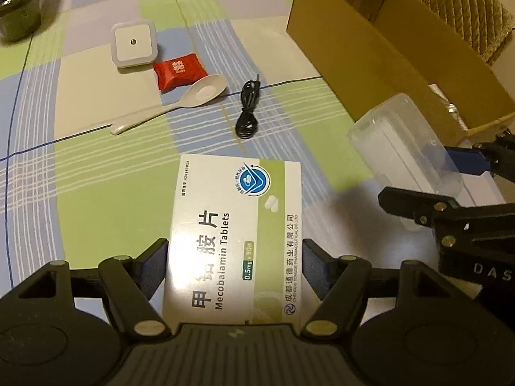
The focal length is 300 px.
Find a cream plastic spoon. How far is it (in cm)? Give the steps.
Location: (179, 104)
Endpoints: (113, 135), (226, 80)
Span in the image = sqrt((226 - 113)**2 + (135 - 80)**2) = 126 px
Real span ~ 15.4 cm
Distance from the camera = focal length * real span / span in the image = 300 * 15.4 / 126 = 36.7 cm
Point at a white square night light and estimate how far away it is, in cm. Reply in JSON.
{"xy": [134, 43], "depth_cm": 35.8}
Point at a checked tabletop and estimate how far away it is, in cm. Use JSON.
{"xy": [45, 175], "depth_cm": 28.8}
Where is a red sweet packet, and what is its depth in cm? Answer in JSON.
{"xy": [181, 71], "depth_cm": 36.2}
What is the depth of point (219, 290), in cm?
13.4
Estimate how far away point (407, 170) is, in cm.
15.9
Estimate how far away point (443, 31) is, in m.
0.35
